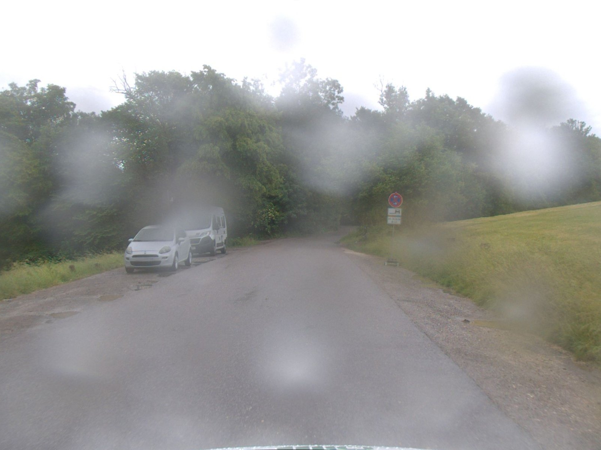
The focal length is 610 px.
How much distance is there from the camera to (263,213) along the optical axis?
6386 centimetres

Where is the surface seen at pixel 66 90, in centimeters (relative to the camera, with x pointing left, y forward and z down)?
(2162, 5578, -1192)

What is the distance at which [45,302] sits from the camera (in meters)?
11.9

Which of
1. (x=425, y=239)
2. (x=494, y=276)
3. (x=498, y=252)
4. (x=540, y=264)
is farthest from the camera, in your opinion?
(x=425, y=239)

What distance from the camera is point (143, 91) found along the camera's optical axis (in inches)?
1949

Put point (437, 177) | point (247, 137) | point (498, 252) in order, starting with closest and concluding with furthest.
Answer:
1. point (498, 252)
2. point (437, 177)
3. point (247, 137)

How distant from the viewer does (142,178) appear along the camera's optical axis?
48283 millimetres

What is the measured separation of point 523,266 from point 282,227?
57415 millimetres

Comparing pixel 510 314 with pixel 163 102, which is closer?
pixel 510 314

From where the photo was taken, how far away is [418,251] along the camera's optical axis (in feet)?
79.5

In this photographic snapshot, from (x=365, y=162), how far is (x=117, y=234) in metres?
21.7

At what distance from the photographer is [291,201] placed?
65.3 m

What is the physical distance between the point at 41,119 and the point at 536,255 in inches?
2005

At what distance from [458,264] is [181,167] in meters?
31.5

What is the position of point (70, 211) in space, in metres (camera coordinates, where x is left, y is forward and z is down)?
(19.78, 51.84, -1.11)

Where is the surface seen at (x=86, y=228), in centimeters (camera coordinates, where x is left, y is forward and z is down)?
(1699, 4790, 31)

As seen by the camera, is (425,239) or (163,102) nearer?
(425,239)

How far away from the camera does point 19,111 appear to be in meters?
55.3

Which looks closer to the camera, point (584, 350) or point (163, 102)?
point (584, 350)

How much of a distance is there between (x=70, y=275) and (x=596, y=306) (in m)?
14.9

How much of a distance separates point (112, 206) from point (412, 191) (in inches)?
966

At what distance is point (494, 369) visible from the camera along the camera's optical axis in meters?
6.61

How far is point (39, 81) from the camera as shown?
57.4m
